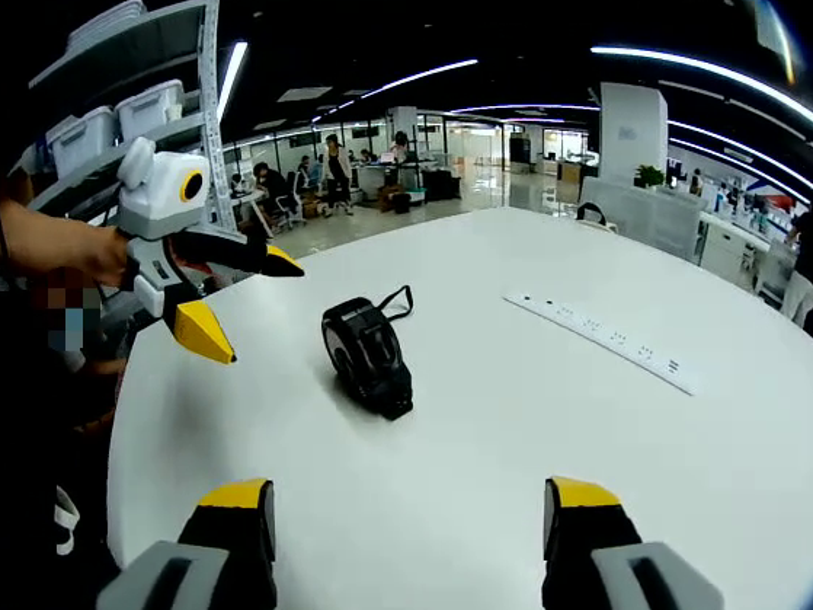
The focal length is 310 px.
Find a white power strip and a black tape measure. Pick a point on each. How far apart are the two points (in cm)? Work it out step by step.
White power strip: at (630, 348), depth ≈ 30.8 cm
Black tape measure: at (362, 342), depth ≈ 24.3 cm
Gap in the image plane ≈ 30.8 cm
Depth gap = 30.8 - 24.3 = 6.5 cm
Total distance = sqrt(gap in the image plane^2 + depth gap^2) = sqrt(30.8^2 + 6.5^2) = 31.5 cm
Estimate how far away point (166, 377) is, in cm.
32.8
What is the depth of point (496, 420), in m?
0.25
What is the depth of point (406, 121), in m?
5.09
